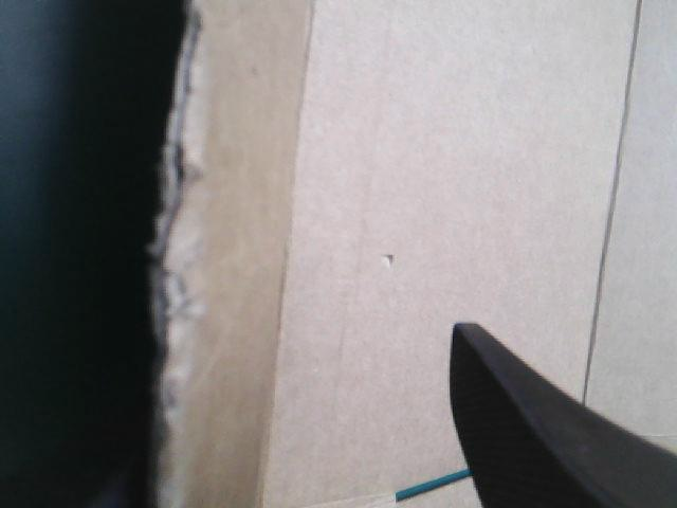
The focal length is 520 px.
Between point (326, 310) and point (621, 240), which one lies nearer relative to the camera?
point (326, 310)

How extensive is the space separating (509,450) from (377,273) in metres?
0.11

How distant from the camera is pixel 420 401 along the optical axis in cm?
21.4

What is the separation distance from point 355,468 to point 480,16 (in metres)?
0.18

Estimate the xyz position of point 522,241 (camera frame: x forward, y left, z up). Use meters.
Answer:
(0.240, -0.086, -0.006)

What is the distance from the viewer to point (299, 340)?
0.18 meters

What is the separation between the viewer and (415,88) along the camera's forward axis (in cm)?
19.4

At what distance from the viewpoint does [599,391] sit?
0.963 ft

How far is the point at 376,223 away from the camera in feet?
0.63

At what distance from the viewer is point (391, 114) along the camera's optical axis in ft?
0.62

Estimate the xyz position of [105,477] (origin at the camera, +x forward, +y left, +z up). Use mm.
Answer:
(66, 29, -31)

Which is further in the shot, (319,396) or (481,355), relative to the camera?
(319,396)

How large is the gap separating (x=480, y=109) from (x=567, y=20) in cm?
7.0

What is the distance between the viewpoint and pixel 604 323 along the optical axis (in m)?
0.29

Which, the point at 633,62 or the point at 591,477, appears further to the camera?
the point at 633,62

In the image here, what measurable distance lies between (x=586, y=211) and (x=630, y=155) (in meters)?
0.05

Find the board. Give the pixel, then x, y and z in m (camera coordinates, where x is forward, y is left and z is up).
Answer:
(443,158), at (0.207, -0.043, 0.028)

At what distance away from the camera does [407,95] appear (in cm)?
19.3
